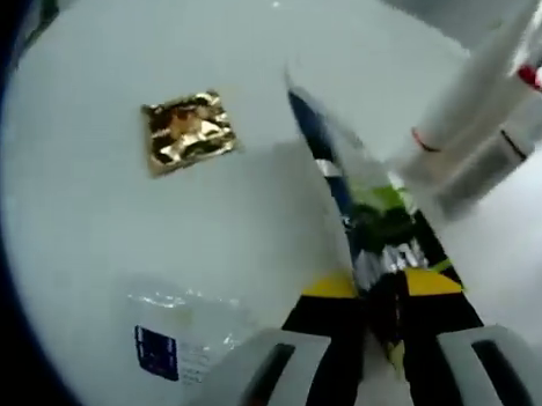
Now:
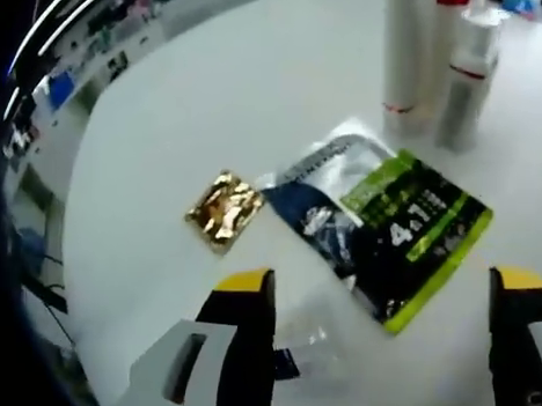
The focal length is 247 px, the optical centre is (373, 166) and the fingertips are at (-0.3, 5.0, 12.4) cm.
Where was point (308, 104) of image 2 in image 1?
[332, 91]
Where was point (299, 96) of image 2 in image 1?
[327, 79]
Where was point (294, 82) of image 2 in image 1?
[329, 65]
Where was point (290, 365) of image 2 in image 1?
[170, 362]
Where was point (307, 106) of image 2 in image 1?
[330, 92]
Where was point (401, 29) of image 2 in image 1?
[474, 82]
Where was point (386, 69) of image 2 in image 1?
[438, 101]
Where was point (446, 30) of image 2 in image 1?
[509, 102]
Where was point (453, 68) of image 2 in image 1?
[504, 136]
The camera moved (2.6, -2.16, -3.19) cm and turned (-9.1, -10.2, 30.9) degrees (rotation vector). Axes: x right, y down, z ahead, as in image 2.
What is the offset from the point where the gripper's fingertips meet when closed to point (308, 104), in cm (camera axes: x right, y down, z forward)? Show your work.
Match in image 1: (332, 91)
Lens distortion: small
Corrected for the turn = (332, 91) rotated by (9.1, 10.2, -30.9) degrees = (329, 72)
Parallax in y = 72 - 104 = -32 px
Pixels from centre = 72 - 166 = -94 px
Depth = (focal length × move down - pixels from centre × move ahead) / parallax = (247 × (-2.16) - (-94) × (-3.19)) / (-32) = (-533.52 - 299.86) / (-32) = -833.38 / (-32) = 26.0 cm
Right of the camera ≈ -7.2 cm
Down from the camera ≈ -6.9 cm
From the fingertips = (right, down, depth) - fingertips = (-7.2, -6.9, 26.0) - (-0.3, 5.0, 12.4) = (-6.9, -11.9, 13.6) cm
Between the fingers? no
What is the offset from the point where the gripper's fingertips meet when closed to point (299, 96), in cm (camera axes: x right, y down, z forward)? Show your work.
Match in image 1: (327, 79)
Lens distortion: small
Corrected for the turn = (327, 79) rotated by (9.1, 10.2, -30.9) degrees = (319, 64)
Parallax in y = 64 - 96 = -32 px
Pixels from centre = 64 - 166 = -102 px
Depth = (focal length × move down - pixels from centre × move ahead) / parallax = (247 × (-2.16) - (-102) × (-3.19)) / (-32) = (-533.52 - 325.38) / (-32) = -858.9 / (-32) = 26.8 cm
Right of the camera ≈ -8.6 cm
Down from the camera ≈ -8.1 cm
From the fingertips = (right, down, depth) - fingertips = (-8.6, -8.1, 26.8) - (-0.3, 5.0, 12.4) = (-8.3, -13.1, 14.4) cm
Between the fingers? no
